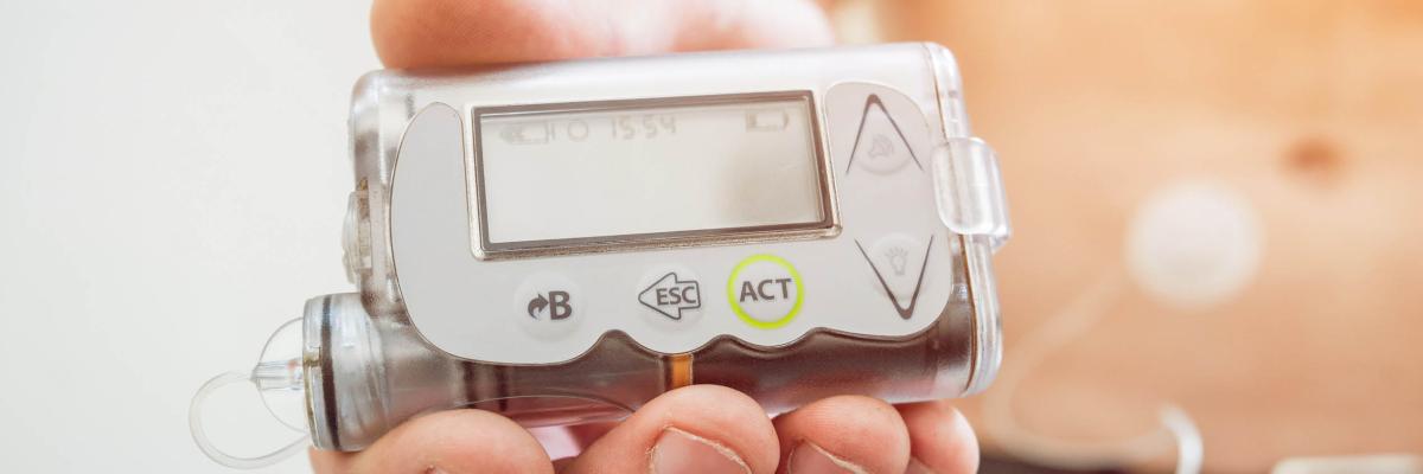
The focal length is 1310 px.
The camera's distance to the pump lcd screen comes out to 16.3 cm.
The span of the adhesive patch on skin from edge to edge is 2.9 cm.
distance from the insulin pump at [646, 242] to the pump lcd screen at [648, 170] is roughly 1.0 cm
Lengthwise, the pump lcd screen comes in at around 4.3 cm.
A gripper closing on the clear plastic clip needs an opening of about 0.9 cm.
The longest visible dimension of the clear plastic clip is 1.5 cm.
Based on the photo, the length of the insulin pump is estimated at 10.2 cm.
